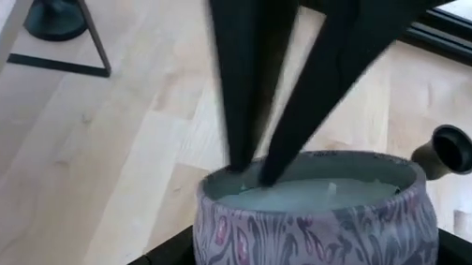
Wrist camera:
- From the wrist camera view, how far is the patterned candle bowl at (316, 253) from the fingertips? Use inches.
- 2.1 inches.
